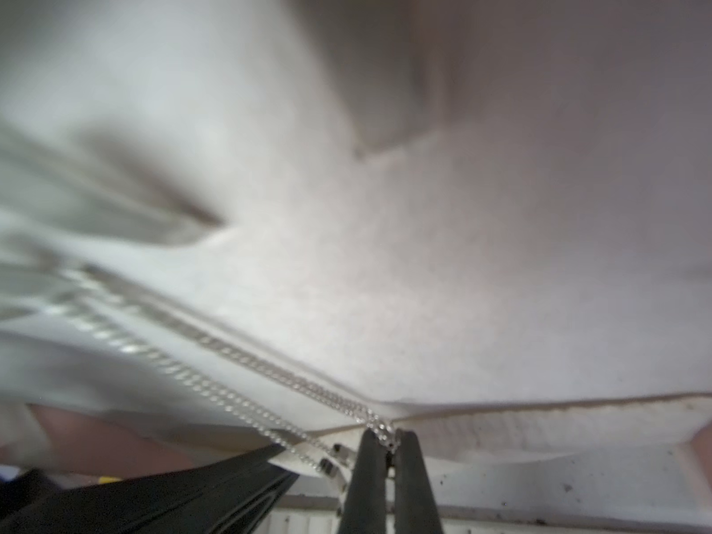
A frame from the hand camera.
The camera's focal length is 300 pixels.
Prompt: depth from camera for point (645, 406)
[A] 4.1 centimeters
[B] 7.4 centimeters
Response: B

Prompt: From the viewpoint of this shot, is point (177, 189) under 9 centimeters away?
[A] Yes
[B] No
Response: A

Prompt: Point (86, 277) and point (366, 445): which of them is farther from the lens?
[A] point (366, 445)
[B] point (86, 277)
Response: A

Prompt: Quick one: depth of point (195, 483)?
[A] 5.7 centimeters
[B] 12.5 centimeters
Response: B

